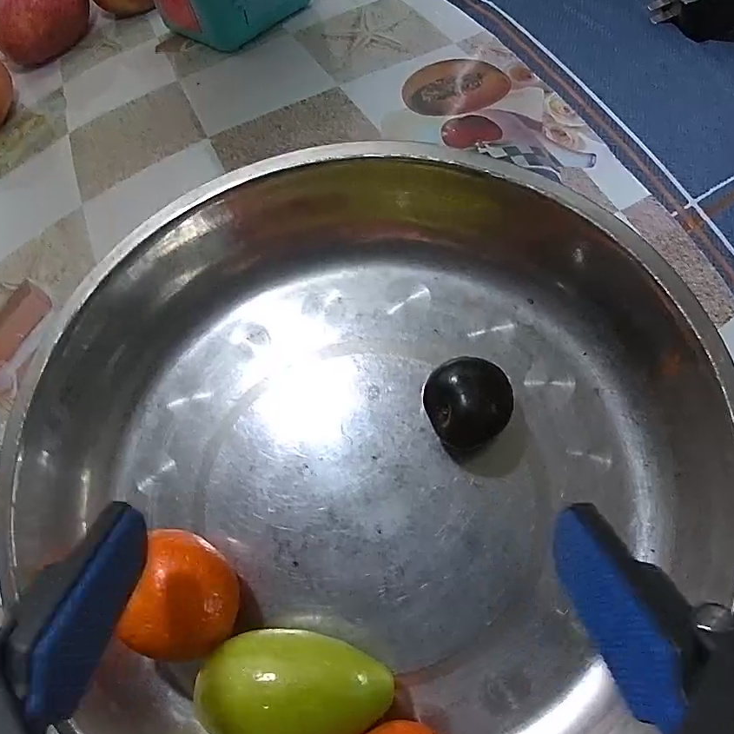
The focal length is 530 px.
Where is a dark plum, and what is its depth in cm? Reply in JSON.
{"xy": [467, 403], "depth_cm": 14.7}
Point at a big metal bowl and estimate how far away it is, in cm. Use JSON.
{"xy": [673, 289], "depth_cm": 13.9}
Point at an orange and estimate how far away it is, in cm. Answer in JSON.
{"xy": [176, 594], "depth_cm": 12.6}
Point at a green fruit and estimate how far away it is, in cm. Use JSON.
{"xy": [294, 694], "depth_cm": 11.3}
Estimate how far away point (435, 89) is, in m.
0.220
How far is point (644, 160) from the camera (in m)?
0.196
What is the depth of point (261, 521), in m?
0.163
